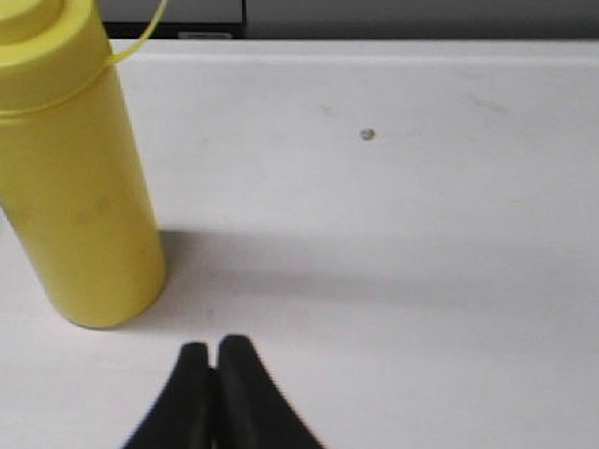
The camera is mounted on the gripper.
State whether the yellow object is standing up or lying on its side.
Standing up
how far ahead of the gripper tips is the bottle located at (59, 137) along its axis
In millimetres, please. Answer in JSON.
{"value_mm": 137}
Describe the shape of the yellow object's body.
It is roughly cylindrical with a rounded bottom edge.
Determine the left-right offset of the bottle located at (59, 137) from the fingertips. In millimetres, please. Answer in JSON. Use signs: + is right.
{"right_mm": -59}
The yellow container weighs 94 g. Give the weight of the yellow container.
94 g
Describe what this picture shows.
A yellow plastic bottle stands on a pale, flat surface, with the dark tips of a gripper showing at the bottom of the view.
